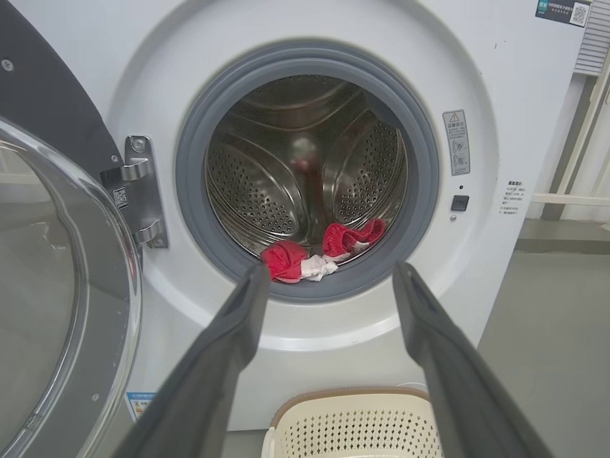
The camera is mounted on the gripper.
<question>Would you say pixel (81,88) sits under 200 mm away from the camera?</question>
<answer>No</answer>
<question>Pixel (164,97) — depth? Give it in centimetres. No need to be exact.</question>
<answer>34</answer>
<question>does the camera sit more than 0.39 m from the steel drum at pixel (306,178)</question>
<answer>Yes</answer>
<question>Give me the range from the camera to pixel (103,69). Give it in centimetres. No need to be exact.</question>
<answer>31</answer>
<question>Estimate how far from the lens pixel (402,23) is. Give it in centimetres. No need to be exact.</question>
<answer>31</answer>
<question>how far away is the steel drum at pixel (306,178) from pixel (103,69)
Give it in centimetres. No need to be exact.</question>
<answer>46</answer>
